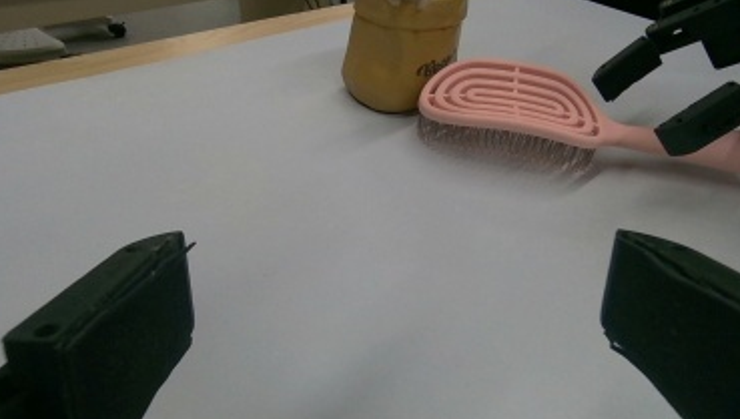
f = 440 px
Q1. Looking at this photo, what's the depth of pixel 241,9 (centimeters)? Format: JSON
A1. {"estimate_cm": 208.7}

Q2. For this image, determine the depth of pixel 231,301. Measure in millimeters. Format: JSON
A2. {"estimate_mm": 184}

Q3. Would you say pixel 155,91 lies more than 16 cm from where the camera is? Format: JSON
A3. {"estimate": true}

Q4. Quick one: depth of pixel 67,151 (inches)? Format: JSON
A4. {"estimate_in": 10.0}

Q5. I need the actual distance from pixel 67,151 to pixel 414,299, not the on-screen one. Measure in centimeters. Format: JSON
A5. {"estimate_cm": 22.3}

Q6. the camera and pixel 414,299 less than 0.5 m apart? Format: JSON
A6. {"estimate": true}

